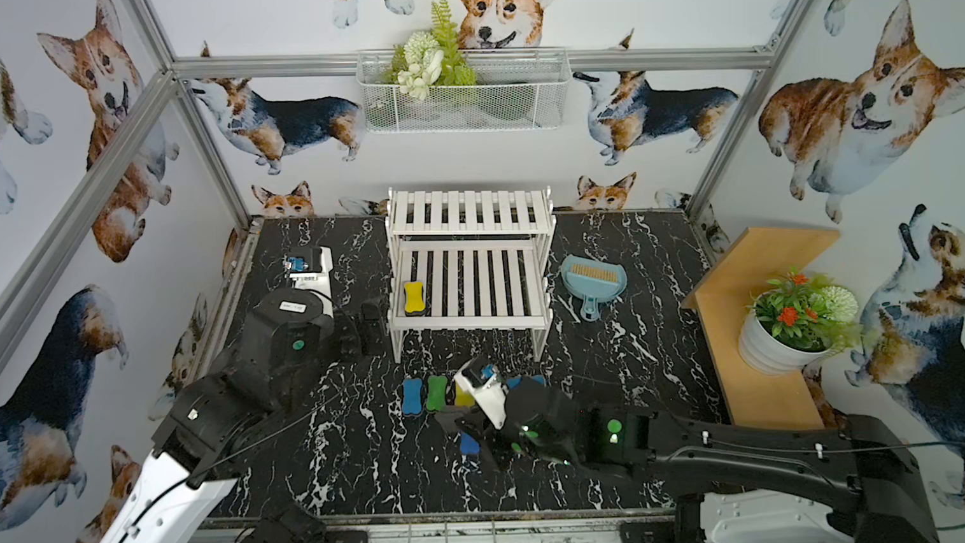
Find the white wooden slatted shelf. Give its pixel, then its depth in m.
(461, 260), 0.982 m
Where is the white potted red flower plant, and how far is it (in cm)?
(788, 327), 77.7 cm
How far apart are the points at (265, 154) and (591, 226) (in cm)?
82.4
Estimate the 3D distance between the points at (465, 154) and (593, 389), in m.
0.594
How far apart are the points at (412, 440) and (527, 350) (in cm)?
29.4
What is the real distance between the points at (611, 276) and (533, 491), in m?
0.512
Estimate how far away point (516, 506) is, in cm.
80.2
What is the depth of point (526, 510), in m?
0.802
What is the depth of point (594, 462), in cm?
54.7
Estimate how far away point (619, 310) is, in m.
1.056
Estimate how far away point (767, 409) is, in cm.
83.9
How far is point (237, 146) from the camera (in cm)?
110.8
